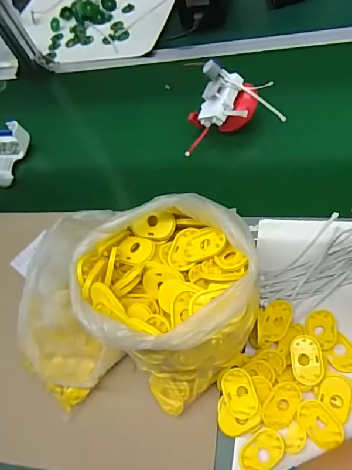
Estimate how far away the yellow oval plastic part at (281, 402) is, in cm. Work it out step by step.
Edge pixels: (294, 382), (272, 428)
Real span ≈ 5.8 cm
Span in the image = √((294 − 272)² + (428 − 382)²) = 51 px
Focal length ≈ 390 px
Distance from the camera = focal length × real span / span in the image = 390 × 5.8 / 51 = 44.4 cm
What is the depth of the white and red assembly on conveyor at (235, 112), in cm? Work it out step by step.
Edge pixels: (187, 118), (286, 118)
Real span ≈ 16.8 cm
Span in the image = 286 − 187 = 99 px
Distance from the camera = focal length × real span / span in the image = 390 × 16.8 / 99 = 66.2 cm
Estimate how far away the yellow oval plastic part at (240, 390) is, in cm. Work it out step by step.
Edge pixels: (230, 368), (248, 418)
Real span ≈ 6.3 cm
Span in the image = √((248 − 230)² + (418 − 368)²) = 53 px
Distance from the camera = focal length × real span / span in the image = 390 × 6.3 / 53 = 46.4 cm
